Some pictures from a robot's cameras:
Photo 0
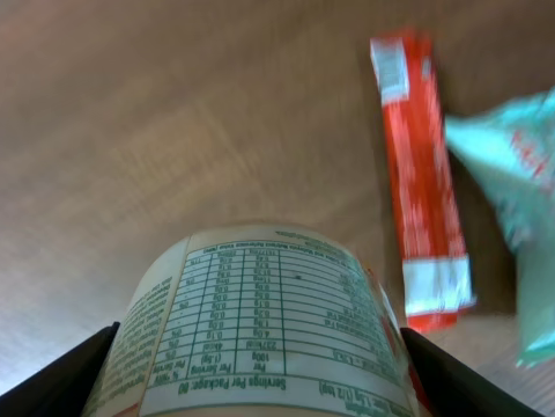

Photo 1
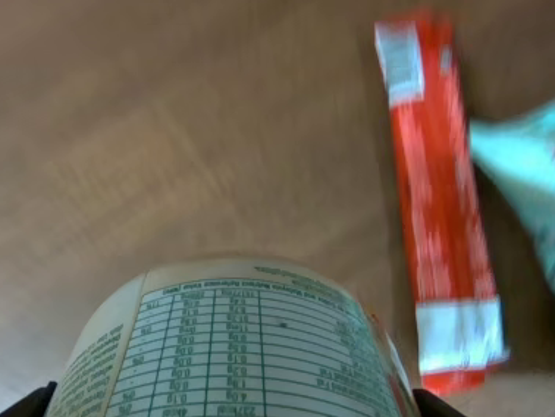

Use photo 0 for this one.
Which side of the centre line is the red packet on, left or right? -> right
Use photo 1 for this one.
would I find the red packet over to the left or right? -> right
